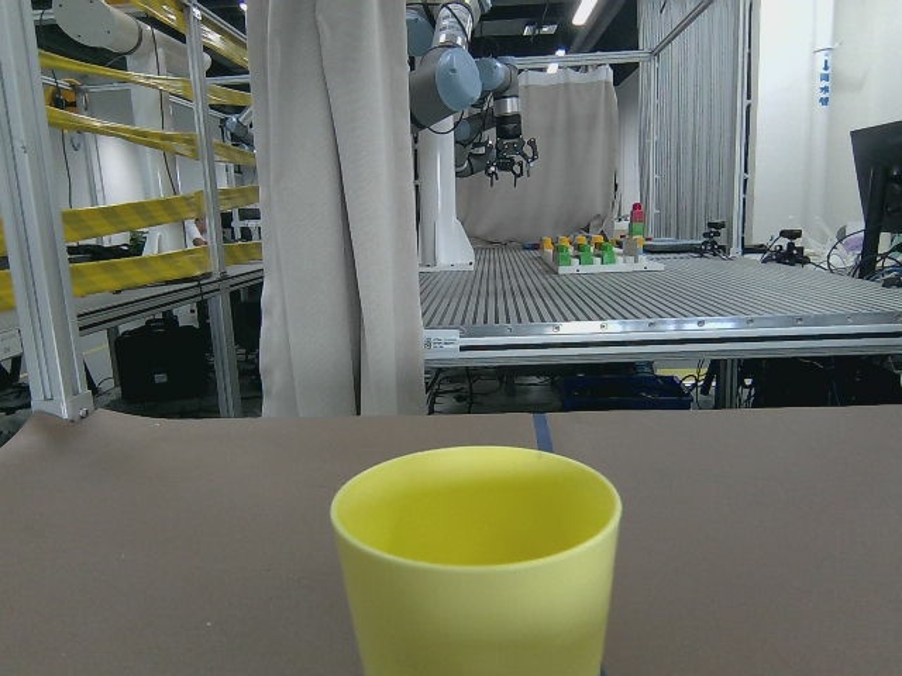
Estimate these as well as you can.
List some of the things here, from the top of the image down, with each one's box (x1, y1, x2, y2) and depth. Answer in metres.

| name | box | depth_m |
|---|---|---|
| beige curtain | [247, 0, 423, 415] | 1.025 |
| black camera | [698, 220, 726, 258] | 2.247 |
| green block | [602, 242, 617, 265] | 1.867 |
| green block | [554, 245, 571, 266] | 1.881 |
| yellow cup | [331, 446, 622, 676] | 0.215 |

